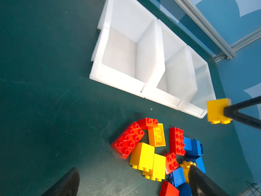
> Exercise: find the lateral displacement from the fingertips to the square yellow brick at (217,110). Roughly is fine.
right 16 centimeters
> Check the distance from my fingertips to the white containers at (118,79). Roughly is fine.
14 centimeters
> Give the along-axis distance from the fingertip plane to the square yellow brick at (217,110). Roughly is fine.
11 centimeters
